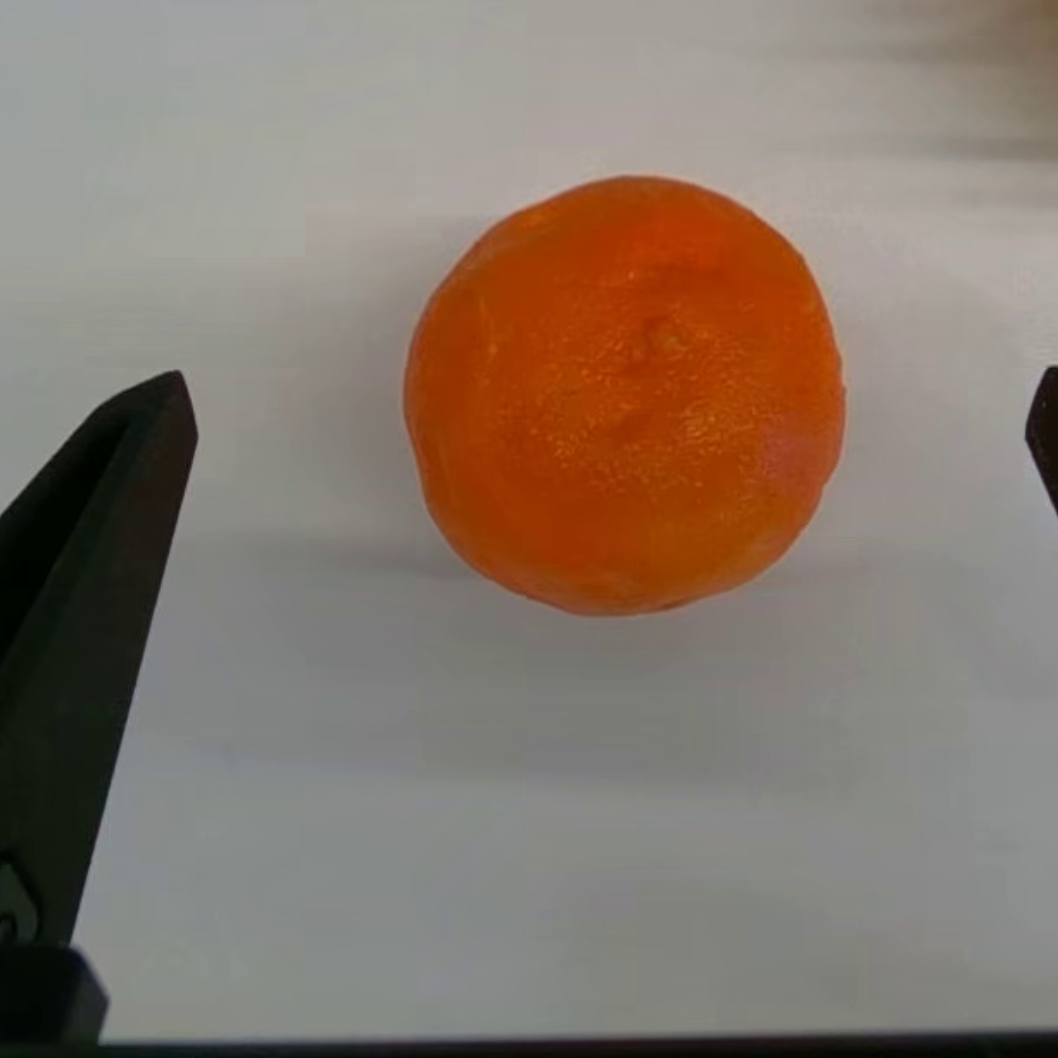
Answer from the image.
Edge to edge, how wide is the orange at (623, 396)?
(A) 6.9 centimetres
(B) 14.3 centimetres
(A) 6.9 centimetres
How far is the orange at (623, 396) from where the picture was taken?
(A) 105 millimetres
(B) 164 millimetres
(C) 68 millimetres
(B) 164 millimetres
